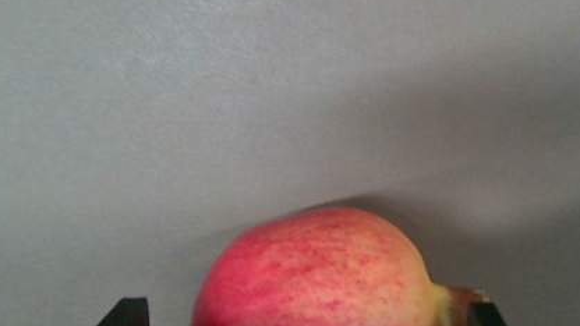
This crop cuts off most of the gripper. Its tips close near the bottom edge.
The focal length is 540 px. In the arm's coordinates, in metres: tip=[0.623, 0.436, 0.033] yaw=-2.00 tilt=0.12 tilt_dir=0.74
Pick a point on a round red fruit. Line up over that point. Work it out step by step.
Round red fruit: pixel (317, 325)
Spot straight below the gripper: (312, 314)
Offset right in the picture ≈ 0.006 m
Offset up in the picture ≈ 0.011 m, after correcting for the viewing angle (in raw pixels, the point is below the landing spot)
Picture right, in the arm's axes = (cos(yaw), sin(yaw)) = (cos(-2.00), sin(-2.00)) = (-0.416, -0.909)
Picture up, in the arm's axes = (-sin(yaw), cos(yaw)) = (0.909, -0.416)
Move = offset right × picture right + offset up × picture up = 0.006 × (-0.416, -0.909) + 0.011 × (0.909, -0.416) = (0.008, -0.010) m
Goal = tip + move = (0.623, 0.436) + (0.008, -0.010) = (0.631, 0.426) m
Distance to move = √(0.008² + (-0.010)²) = 0.013 m
Already lined up (within 0.02 m)? 0.013 < 0.02, so yes
